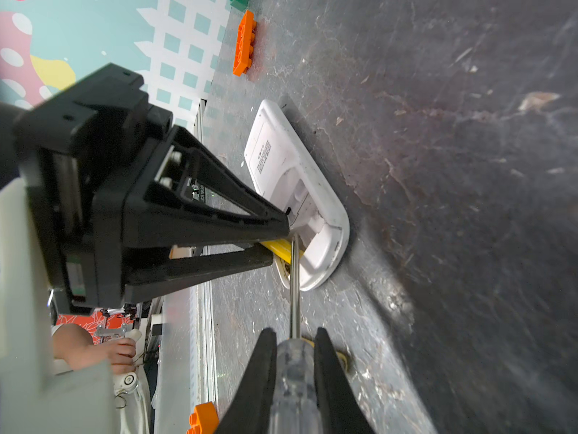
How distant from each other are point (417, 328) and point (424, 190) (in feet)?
0.16

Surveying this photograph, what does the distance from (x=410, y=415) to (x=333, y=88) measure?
6.13 inches

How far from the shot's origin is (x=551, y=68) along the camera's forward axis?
6.5cm

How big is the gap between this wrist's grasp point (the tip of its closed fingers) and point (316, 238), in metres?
0.05

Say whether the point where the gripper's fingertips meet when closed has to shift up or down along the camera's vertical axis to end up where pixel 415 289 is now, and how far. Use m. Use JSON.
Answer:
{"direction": "up", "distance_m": 0.021}

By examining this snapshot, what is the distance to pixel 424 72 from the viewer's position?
0.321 feet

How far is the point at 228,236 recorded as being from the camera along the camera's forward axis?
0.12 metres

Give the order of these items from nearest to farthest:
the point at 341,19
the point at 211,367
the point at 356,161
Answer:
1. the point at 356,161
2. the point at 341,19
3. the point at 211,367

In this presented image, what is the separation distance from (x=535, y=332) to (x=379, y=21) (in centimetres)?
13.8

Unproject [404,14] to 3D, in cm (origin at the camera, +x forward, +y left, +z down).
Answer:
(10.9, -5.4, -8.8)

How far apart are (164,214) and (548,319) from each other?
0.12 metres

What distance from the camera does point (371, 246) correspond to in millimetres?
112

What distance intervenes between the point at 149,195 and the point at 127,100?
3.7cm

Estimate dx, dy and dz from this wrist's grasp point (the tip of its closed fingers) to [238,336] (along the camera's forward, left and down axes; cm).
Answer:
(14.3, 4.9, 6.0)

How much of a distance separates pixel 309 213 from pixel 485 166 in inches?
3.27

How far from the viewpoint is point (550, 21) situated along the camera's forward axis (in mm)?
66

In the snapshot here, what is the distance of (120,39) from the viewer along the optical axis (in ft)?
1.66

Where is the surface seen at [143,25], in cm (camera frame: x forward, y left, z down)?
(50.0, 30.2, -37.3)

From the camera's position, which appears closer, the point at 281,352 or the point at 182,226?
the point at 281,352

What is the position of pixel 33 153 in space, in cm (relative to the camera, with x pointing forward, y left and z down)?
(7.3, 7.5, -1.8)

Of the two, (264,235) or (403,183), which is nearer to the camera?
(403,183)

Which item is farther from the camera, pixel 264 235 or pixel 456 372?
pixel 264 235

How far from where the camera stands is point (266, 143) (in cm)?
18.7

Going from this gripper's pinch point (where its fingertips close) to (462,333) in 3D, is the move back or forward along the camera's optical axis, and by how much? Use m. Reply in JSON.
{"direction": "back", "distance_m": 0.018}

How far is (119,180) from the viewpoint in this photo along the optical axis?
9.2cm

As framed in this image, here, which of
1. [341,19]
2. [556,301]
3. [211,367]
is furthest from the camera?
[211,367]

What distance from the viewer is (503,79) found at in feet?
0.24
